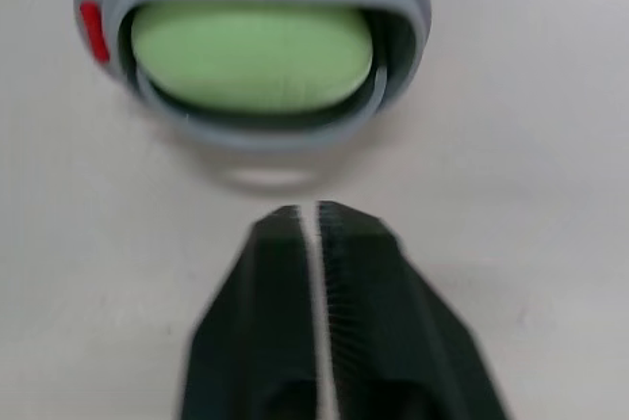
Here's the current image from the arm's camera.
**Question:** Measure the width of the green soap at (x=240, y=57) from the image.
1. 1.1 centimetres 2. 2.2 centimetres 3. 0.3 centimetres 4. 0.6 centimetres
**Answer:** 2. 2.2 centimetres

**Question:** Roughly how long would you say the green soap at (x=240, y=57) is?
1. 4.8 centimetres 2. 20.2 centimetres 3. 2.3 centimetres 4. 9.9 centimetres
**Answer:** 1. 4.8 centimetres

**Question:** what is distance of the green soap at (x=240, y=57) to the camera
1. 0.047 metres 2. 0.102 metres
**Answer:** 2. 0.102 metres

